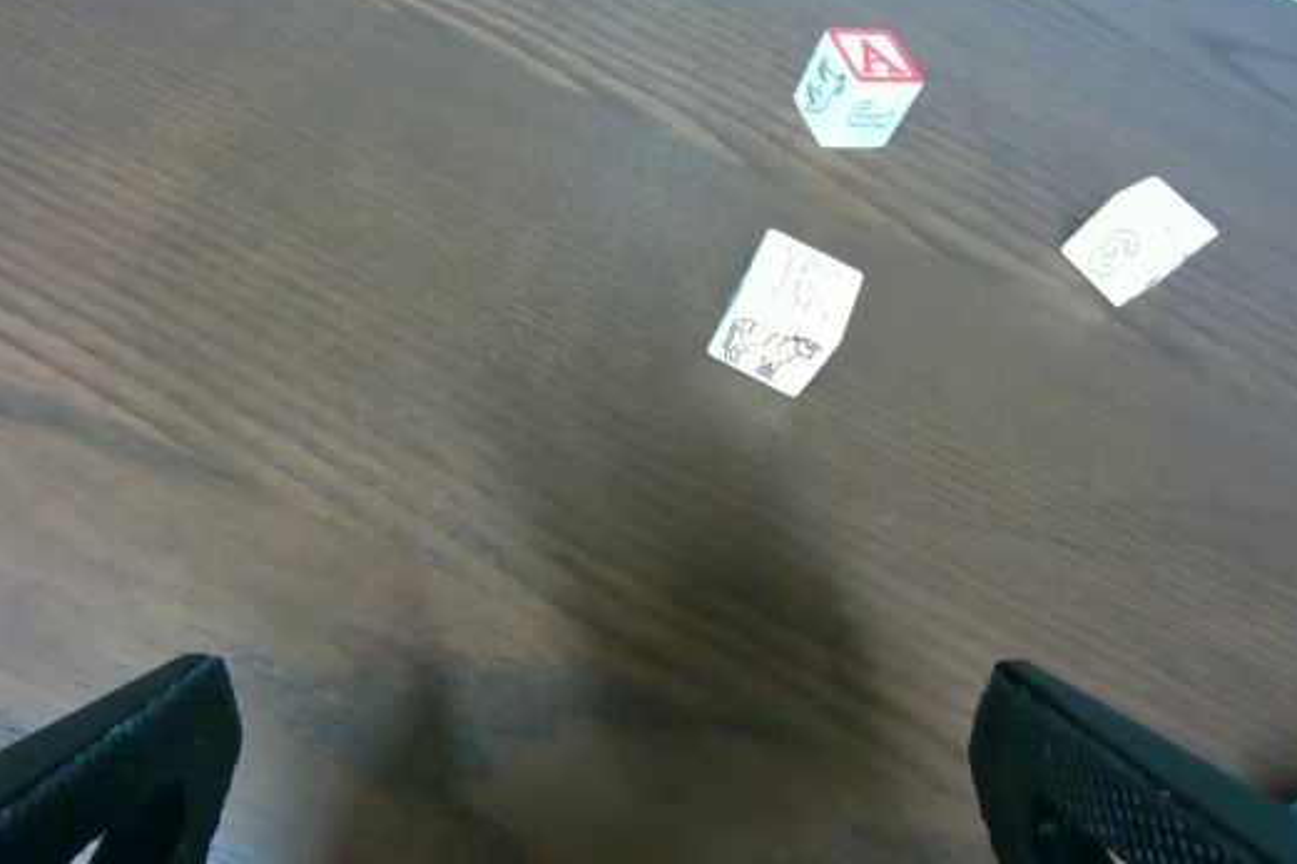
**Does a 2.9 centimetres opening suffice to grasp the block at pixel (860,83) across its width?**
no

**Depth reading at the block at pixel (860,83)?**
28.0 centimetres

